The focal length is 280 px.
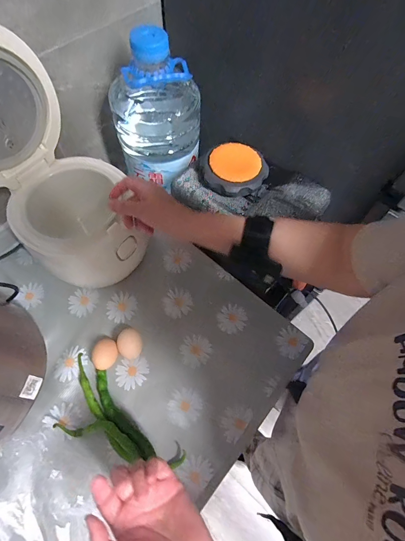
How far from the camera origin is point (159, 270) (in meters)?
0.575

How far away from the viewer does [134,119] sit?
1.633ft

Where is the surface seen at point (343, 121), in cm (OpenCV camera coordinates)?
(25.8, -27.1, 51.7)

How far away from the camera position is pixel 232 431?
46.1 cm

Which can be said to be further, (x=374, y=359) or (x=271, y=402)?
(x=271, y=402)

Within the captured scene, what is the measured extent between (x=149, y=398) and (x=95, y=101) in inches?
22.43

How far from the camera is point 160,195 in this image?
39.4 centimetres

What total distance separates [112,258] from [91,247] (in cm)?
4.1

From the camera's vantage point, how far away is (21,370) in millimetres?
414

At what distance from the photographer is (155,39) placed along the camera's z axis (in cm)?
43.0

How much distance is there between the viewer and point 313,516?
281 millimetres

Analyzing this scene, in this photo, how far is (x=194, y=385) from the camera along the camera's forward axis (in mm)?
492

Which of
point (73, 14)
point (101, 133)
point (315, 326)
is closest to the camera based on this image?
point (73, 14)

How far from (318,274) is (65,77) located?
1.721 feet

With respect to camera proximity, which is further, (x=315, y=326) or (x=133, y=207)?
(x=315, y=326)

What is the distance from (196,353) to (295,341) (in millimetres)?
183

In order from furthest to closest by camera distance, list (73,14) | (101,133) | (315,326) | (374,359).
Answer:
(315,326) → (101,133) → (73,14) → (374,359)

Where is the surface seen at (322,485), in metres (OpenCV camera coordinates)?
(0.118, 0.212, 0.279)

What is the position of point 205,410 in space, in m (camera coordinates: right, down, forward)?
(0.006, 0.235, 0.475)

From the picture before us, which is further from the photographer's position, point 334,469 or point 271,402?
point 271,402

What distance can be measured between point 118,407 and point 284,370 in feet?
0.957

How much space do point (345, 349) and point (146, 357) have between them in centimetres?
33.6

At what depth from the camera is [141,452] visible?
44.3cm
